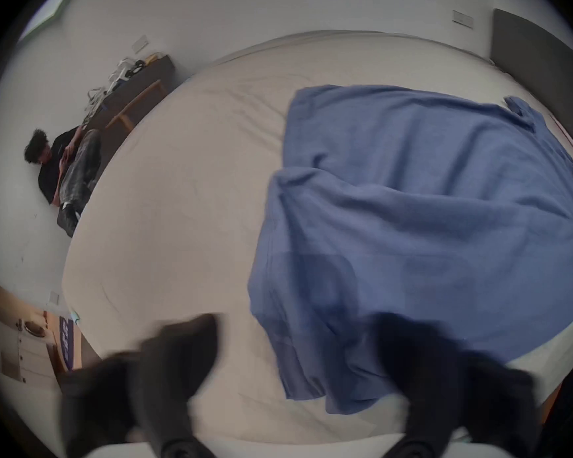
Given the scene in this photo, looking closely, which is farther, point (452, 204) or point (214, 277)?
point (214, 277)

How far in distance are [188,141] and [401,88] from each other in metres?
0.36

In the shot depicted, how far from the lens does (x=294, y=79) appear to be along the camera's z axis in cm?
29.3

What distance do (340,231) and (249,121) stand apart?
215 mm

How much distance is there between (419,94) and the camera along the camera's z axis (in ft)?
0.60

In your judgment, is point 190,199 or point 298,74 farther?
point 298,74

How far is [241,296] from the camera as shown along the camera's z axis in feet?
0.44

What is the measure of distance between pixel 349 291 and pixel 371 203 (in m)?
0.06

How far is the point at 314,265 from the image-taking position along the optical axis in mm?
125

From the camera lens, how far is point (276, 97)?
0.26m

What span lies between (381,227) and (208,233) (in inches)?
5.84

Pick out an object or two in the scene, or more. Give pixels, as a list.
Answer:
- person (61, 169)

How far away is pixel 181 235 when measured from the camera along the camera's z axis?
17.7cm

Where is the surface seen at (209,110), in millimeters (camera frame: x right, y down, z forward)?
(-164, -246, 322)

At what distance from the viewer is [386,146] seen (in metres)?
0.15

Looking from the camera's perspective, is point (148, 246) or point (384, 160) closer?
point (384, 160)

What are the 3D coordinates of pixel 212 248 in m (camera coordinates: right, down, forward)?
(-0.066, 0.018, 0.158)

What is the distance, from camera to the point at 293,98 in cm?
24.5
